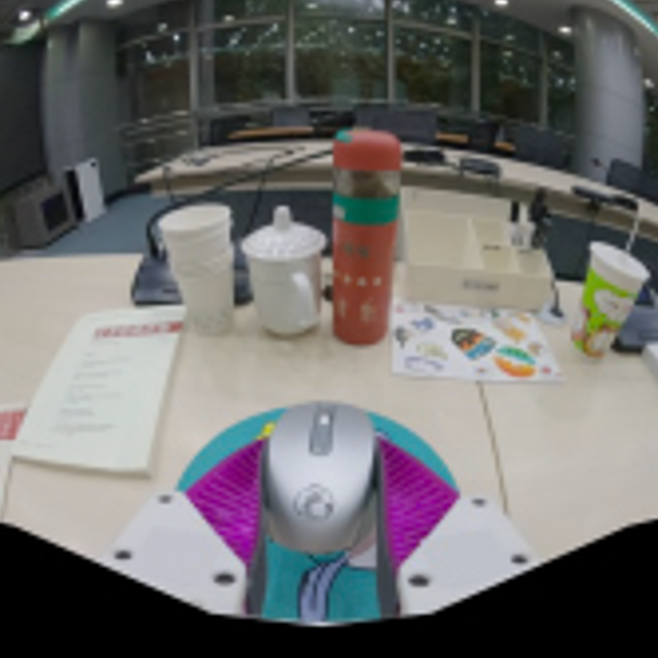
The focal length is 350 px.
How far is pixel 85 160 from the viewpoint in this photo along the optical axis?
3115 mm

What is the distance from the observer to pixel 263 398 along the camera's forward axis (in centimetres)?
32.4

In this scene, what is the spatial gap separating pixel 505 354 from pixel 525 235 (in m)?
0.199

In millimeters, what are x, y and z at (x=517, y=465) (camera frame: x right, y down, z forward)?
(164, 121, 253)

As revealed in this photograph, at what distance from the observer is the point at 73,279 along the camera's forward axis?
536mm

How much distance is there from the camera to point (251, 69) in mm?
3658

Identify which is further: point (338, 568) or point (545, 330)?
point (545, 330)

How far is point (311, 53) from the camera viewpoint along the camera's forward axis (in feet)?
11.748

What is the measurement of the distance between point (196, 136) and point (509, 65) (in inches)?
190.43

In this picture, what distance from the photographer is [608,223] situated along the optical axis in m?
1.245

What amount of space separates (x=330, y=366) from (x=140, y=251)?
8.489 ft

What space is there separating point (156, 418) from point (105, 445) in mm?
60

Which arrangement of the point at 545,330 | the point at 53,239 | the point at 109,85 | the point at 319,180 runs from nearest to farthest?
the point at 545,330 < the point at 319,180 < the point at 53,239 < the point at 109,85

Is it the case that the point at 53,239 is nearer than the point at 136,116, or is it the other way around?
the point at 53,239

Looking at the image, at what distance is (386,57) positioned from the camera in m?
3.616

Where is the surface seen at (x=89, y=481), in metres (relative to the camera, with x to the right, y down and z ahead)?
(-0.210, 0.139, 0.228)

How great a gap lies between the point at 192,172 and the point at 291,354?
1.408 meters

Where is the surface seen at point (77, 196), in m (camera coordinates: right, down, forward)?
(-2.933, -1.509, 3.010)

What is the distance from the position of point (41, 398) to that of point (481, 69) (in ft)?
18.773

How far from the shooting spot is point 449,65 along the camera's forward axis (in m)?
3.643

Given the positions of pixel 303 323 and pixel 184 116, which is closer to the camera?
pixel 303 323

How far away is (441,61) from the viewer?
361.4 cm

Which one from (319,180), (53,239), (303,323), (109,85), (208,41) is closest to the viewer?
(303,323)
